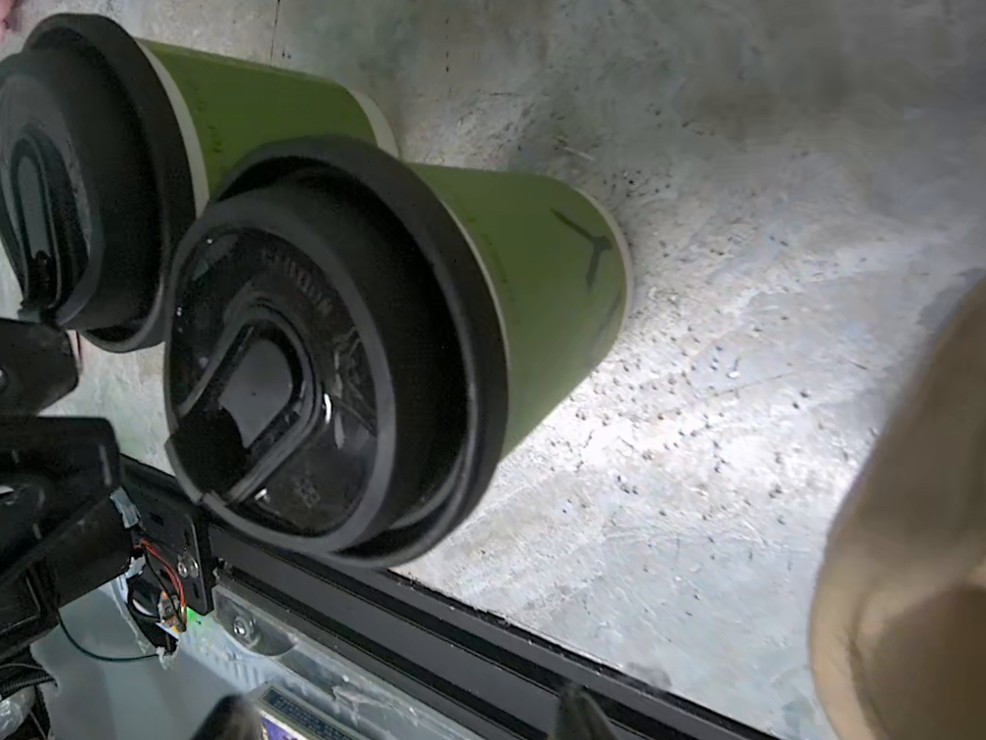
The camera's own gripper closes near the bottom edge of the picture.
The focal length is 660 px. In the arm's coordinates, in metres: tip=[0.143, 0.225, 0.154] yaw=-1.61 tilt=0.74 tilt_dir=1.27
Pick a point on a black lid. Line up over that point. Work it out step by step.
Black lid: pixel (336, 447)
Going straight down, the gripper lands at: (712, 422)
Error right in the picture ~ -0.035 m
Error up in the picture ~ 0.023 m (measured parallel to the ground, though from here the point appears below the landing spot)
Picture right, in the arm's axes = (cos(yaw), sin(yaw)) = (cos(-1.61), sin(-1.61)) = (-0.039, -0.999)
Picture up, in the arm's axes = (-sin(yaw), cos(yaw)) = (0.999, -0.039)
Move = error right * picture right + error up * picture up = -0.035 * (-0.039, -0.999) + 0.023 * (0.999, -0.039) = (0.024, 0.034) m
Goal = tip + move = (0.143, 0.225) + (0.024, 0.034) = (0.167, 0.259) m
Length of the move = sqrt(0.024**2 + 0.034**2) = 0.042 m
Lined up to begin with (within 0.02 m)? 0.042 >= 0.02, so no
